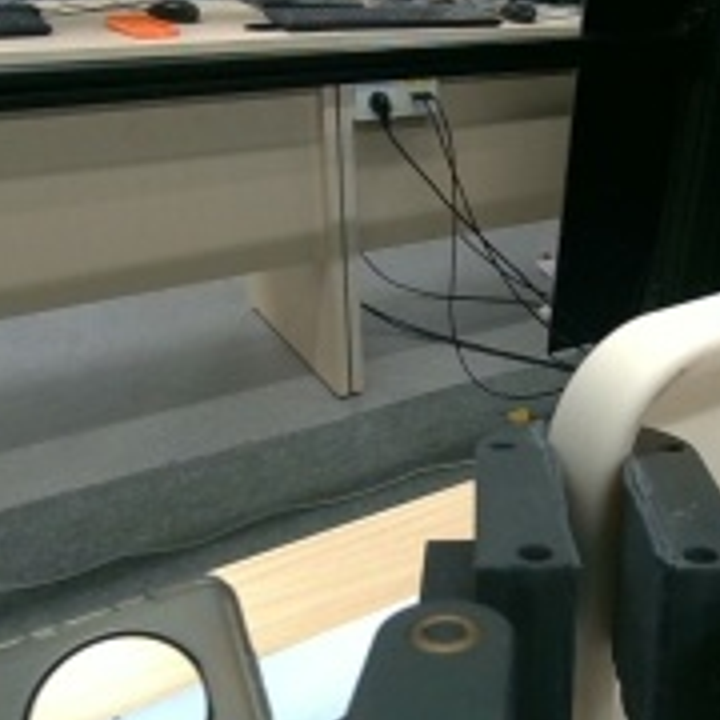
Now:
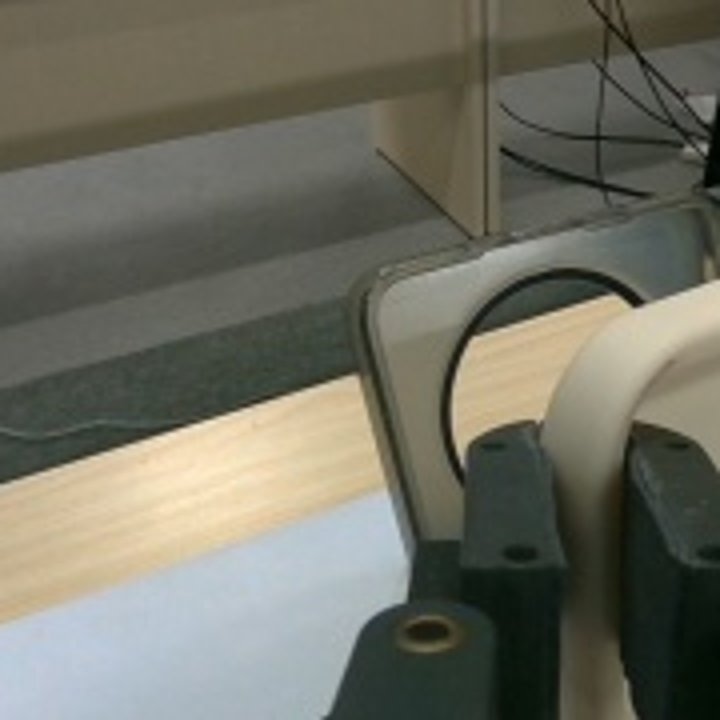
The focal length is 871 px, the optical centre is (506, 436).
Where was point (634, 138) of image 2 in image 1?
[492, 297]
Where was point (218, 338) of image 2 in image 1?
[79, 497]
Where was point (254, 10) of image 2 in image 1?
[121, 197]
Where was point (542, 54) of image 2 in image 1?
[398, 233]
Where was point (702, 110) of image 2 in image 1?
[555, 275]
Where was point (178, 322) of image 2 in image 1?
[39, 481]
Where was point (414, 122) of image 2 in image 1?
[284, 286]
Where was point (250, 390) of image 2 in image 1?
[106, 550]
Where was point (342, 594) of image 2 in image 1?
out of view
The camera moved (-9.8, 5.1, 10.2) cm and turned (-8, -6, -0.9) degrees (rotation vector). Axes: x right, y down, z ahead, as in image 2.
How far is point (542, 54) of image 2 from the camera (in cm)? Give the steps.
Match in image 1: (398, 233)
Lens distortion: small
With the camera's turn undone = (398, 233) rotated by (8, 6, 0.9) degrees = (491, 101)
Parallax in x = 491 - 542 = -51 px
Pixels from centre = 491 - 506 = -15 px
Depth = (focal length * move right - pixels from centre * move ahead) / parallax = (871 * (-9.8) - (-15) * 10.2) / (-51) = (-8535.8 - (-153)) / (-51) = -8382.8 / (-51) = 164.4 cm
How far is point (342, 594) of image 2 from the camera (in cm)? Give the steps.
Match in image 1: out of view, so can't triangulate
Depth: about 28.0 cm
